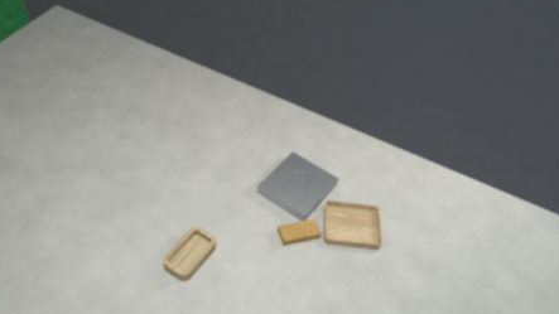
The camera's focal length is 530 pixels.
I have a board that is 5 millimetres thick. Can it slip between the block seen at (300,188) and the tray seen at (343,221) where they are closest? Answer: yes
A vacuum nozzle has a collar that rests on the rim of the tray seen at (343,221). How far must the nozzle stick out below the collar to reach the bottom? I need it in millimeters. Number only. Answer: 17
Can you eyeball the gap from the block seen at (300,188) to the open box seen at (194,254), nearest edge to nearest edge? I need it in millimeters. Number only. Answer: 159
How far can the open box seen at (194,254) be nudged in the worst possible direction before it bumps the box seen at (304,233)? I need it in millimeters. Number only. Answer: 131
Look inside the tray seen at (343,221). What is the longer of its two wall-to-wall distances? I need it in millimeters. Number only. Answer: 110
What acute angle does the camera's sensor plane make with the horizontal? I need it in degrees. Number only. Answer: 43
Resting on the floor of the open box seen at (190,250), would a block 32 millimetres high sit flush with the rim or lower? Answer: no
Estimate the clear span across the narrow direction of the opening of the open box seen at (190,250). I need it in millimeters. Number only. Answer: 43
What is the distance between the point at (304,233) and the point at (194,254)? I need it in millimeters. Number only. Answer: 223
